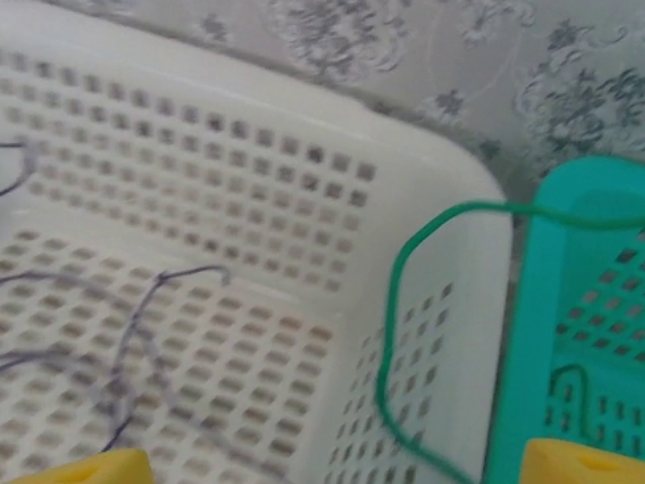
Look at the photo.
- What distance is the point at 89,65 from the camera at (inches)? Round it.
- 8 inches
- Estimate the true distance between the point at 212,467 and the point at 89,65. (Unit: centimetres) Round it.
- 17 centimetres
